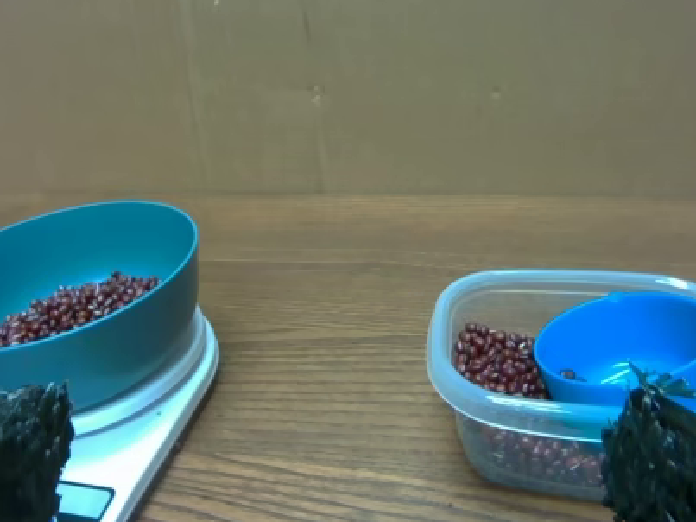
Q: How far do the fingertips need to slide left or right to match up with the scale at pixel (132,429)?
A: 12.3 centimeters left.
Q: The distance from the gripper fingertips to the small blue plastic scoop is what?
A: 26.7 centimeters.
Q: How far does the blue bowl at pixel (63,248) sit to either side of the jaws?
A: 20.8 centimeters left.
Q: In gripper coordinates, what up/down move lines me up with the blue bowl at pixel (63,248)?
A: 12.2 centimeters down.
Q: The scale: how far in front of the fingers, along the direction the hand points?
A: 16.2 centimeters.
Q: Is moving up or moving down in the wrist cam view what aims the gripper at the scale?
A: Down.
